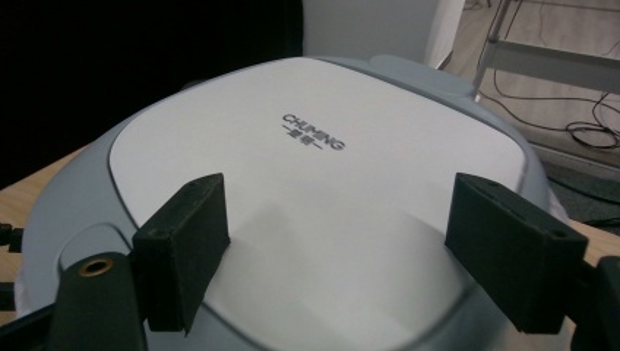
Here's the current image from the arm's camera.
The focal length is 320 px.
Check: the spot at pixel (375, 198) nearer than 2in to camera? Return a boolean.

false

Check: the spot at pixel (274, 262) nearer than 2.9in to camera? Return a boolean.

false

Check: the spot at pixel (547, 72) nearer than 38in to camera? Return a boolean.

false

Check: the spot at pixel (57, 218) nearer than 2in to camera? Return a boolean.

false

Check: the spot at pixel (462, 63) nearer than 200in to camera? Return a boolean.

true

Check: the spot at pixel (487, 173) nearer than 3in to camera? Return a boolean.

false

